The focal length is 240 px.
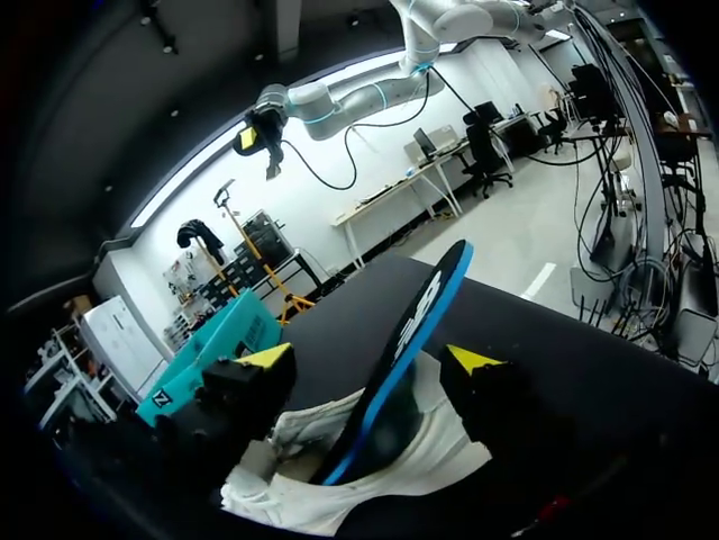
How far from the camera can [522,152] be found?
10.659ft

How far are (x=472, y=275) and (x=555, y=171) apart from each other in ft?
6.78

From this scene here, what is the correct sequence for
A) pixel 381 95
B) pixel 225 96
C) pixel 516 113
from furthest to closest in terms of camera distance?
pixel 516 113, pixel 225 96, pixel 381 95

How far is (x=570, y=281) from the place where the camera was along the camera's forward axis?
3.224 feet

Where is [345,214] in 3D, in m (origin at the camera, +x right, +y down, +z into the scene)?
(-0.292, -0.624, 3.036)

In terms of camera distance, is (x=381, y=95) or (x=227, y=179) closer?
(x=381, y=95)

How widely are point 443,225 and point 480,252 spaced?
3.493 ft

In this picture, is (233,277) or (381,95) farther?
(233,277)

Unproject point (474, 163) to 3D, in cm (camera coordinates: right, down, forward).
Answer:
(151.0, -139.4, 290.3)

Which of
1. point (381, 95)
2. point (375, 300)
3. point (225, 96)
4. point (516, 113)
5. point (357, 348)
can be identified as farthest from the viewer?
point (516, 113)

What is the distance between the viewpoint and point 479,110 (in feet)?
10.02

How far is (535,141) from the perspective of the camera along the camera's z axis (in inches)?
118.66

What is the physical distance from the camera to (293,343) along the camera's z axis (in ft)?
1.73

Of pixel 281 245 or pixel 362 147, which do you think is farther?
pixel 362 147

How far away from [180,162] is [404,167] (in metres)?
3.11

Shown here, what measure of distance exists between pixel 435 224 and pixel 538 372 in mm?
3069

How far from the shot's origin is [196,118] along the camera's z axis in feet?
6.71

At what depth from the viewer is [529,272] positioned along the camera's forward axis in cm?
129.0

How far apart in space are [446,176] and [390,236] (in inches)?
49.95

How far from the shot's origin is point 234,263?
8.246 ft

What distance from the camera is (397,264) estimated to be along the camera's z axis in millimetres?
585

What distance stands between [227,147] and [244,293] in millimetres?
2996

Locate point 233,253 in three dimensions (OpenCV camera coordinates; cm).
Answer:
(-170.0, -10.7, 264.2)
